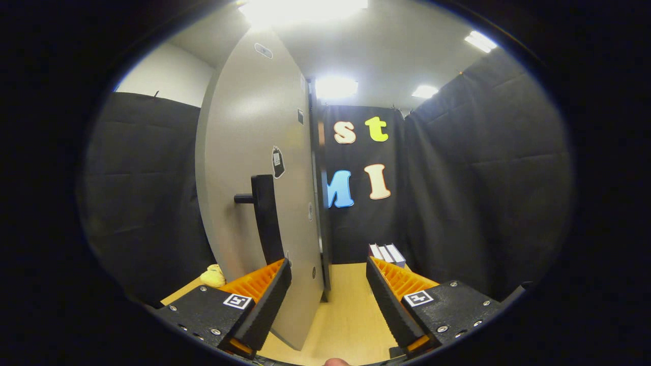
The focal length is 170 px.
For this image, determine the depth of the surface at 399,136. No need to be exact.

Looks like 134 cm.

The surface at 378,236 is how far from the camera? No need to be exact.

It's 119 cm away.

How far back from the lens is the surface at 416,228? No need to be exact.

About 107 cm.

I'd like the distance from the camera to the surface at 357,164. No need to be exact.

About 126 cm from the camera.

